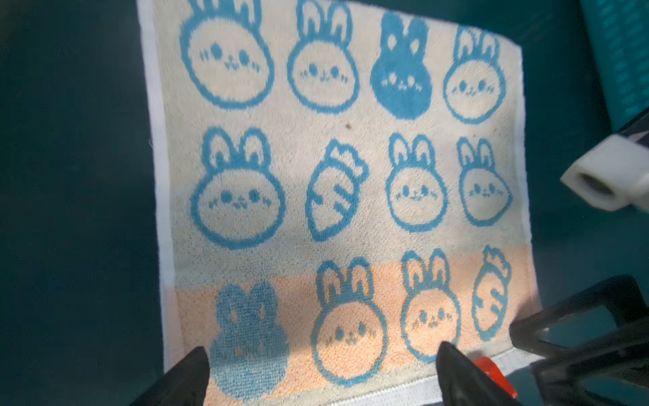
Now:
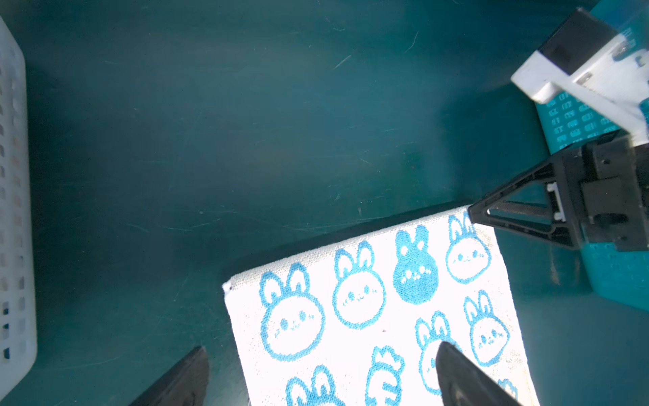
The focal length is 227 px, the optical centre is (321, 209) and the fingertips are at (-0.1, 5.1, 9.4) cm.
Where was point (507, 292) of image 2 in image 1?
[516, 148]
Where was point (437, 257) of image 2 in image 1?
[433, 75]
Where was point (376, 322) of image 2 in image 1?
[339, 114]
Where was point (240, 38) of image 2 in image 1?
out of view
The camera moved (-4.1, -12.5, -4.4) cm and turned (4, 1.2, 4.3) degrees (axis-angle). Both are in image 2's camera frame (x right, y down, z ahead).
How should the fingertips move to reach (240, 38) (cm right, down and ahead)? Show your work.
Match in image 1: out of view, so can't triangulate
Depth by eye ≈ 19.1 cm
Right of the camera ≈ -6.8 cm
Down from the camera ≈ -13.5 cm
Offset = (right, down, depth) − fingertips = (-6.8, -13.5, 19.1) − (-0.1, 5.1, 9.4) = (-6.7, -18.6, 9.7) cm
Between the fingers? no
